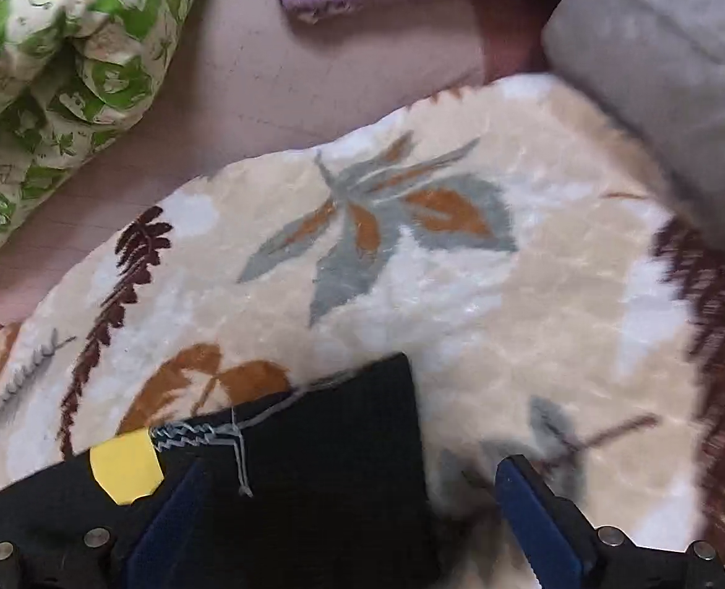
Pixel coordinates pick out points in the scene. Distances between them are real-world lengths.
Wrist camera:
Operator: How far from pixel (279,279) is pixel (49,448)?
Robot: 231 mm
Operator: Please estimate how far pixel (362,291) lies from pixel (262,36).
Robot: 202 mm
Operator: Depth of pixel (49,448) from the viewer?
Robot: 204 mm
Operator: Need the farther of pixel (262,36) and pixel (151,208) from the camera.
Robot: pixel (151,208)
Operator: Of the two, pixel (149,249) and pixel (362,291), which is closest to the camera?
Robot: pixel (362,291)
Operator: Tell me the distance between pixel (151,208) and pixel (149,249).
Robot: 38 mm
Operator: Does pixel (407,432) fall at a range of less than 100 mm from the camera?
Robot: nope
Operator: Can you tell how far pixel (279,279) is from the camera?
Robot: 219 mm
